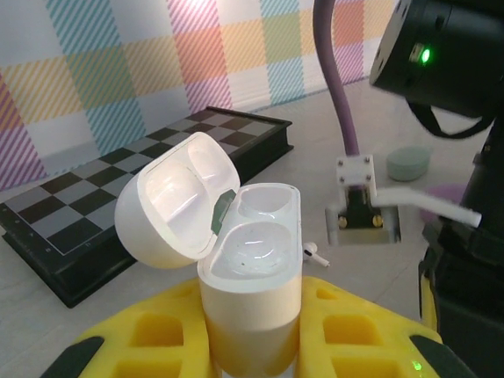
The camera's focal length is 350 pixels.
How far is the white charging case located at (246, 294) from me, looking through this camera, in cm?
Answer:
5.9cm
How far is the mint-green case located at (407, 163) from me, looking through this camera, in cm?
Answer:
40.6cm
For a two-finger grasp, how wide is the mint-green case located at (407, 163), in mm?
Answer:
51mm
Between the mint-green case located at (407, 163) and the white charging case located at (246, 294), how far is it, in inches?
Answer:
15.5in
